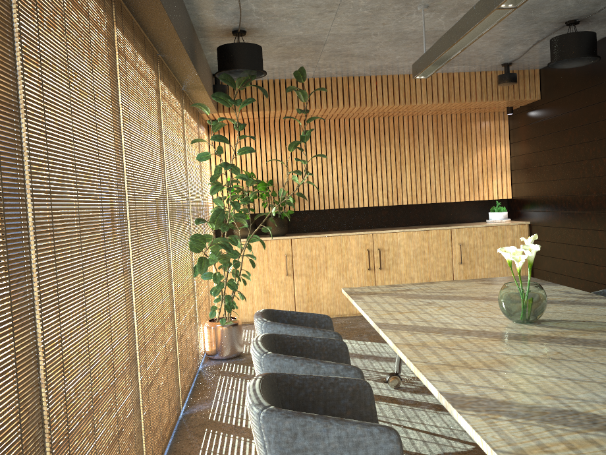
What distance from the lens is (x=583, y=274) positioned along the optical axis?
7.53 meters

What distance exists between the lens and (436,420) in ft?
15.0

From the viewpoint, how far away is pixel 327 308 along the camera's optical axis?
8821 millimetres

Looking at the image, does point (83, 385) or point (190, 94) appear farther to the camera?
point (190, 94)

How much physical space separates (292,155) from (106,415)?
6839mm

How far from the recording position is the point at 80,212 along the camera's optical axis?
2.61 m

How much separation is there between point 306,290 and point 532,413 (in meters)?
6.69

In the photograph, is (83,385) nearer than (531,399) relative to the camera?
No

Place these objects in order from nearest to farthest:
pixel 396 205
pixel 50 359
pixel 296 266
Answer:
pixel 50 359 < pixel 296 266 < pixel 396 205

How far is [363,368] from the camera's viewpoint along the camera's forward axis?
20.0ft

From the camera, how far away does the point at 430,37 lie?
20.9 feet

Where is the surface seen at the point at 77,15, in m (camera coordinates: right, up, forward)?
(-1.05, 0.99, 2.74)

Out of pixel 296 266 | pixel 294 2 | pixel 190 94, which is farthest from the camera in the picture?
pixel 296 266

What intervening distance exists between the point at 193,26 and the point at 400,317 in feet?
11.2

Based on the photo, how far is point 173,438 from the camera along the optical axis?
454cm

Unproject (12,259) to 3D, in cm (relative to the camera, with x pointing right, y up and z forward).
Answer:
(-94, -10, 191)

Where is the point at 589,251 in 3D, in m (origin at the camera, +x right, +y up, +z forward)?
(3.64, -0.31, 7.35)

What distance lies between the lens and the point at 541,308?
3542 millimetres

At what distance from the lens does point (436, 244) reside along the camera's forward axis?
890cm

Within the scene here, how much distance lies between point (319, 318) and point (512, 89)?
5.33 metres

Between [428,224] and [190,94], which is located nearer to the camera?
[190,94]

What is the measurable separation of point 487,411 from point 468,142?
7845mm

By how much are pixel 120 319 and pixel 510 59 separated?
6431 millimetres
